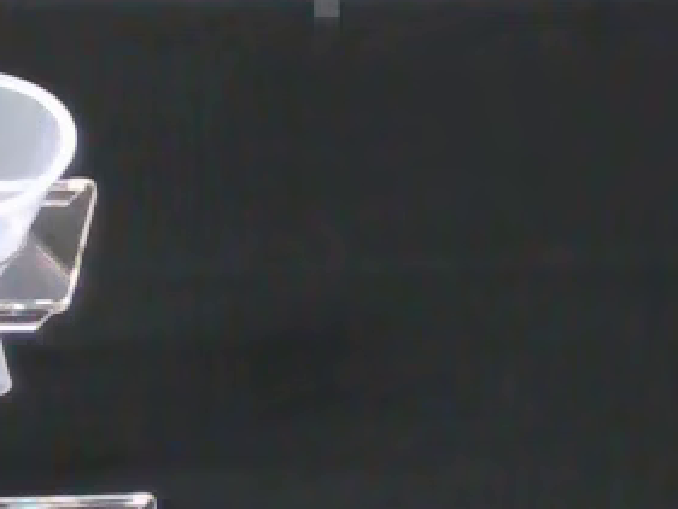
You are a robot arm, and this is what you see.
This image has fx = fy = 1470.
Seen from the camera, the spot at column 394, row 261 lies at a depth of 32.1 in.
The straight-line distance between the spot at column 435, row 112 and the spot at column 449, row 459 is 12.2 in.
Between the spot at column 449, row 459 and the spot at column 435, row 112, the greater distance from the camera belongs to the spot at column 435, row 112.
